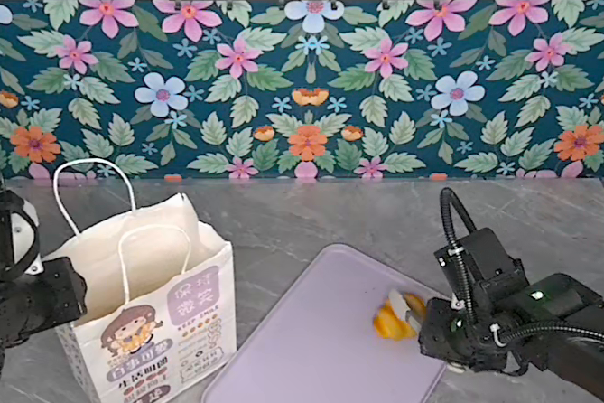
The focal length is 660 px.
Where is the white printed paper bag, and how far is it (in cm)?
(160, 316), 81.3 cm
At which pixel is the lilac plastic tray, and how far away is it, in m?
(334, 401), 0.950 m
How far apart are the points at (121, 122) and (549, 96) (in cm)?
74.0
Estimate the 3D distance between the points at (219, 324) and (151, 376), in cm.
11.3
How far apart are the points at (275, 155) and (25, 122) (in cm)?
44.9
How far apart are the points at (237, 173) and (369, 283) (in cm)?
34.7
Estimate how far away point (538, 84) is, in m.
1.106
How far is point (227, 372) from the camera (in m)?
0.981
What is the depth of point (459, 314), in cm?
74.2
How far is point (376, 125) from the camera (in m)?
1.169
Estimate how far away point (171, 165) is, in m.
1.242
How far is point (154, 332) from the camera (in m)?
0.822
